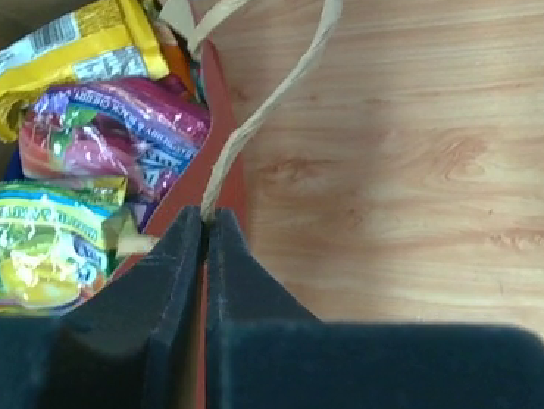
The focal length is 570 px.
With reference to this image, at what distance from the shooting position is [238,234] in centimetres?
12.4

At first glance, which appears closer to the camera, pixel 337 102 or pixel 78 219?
pixel 78 219

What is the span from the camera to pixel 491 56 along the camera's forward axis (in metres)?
0.393

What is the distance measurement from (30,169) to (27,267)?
0.062m

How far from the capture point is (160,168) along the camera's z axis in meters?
0.328

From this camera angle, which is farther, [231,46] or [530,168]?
[231,46]

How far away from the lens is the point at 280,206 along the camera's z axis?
1.371 feet

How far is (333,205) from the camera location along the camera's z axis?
1.340 ft

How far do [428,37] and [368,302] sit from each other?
19.0 centimetres

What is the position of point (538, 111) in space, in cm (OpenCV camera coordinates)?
(17.4, -6.2, 38.1)

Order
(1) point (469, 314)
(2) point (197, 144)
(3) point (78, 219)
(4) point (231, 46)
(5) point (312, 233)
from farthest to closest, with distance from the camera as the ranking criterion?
1. (4) point (231, 46)
2. (5) point (312, 233)
3. (1) point (469, 314)
4. (2) point (197, 144)
5. (3) point (78, 219)

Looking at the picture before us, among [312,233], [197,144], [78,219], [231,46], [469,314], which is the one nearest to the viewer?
[78,219]

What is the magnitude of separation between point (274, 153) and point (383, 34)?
0.118m

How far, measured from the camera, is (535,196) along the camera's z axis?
0.376m

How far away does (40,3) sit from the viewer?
0.354 meters

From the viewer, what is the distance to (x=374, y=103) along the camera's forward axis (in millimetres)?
410

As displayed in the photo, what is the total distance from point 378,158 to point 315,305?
0.363 feet

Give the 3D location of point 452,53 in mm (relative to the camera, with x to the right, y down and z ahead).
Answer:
(126, -106, 400)

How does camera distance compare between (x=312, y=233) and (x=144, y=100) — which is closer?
(x=144, y=100)

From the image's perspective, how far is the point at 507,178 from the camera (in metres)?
0.381

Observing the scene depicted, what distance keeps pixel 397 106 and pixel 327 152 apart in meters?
0.059

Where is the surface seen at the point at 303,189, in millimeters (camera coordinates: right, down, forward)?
(22, -12, 415)

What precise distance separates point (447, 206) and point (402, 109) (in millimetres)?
74
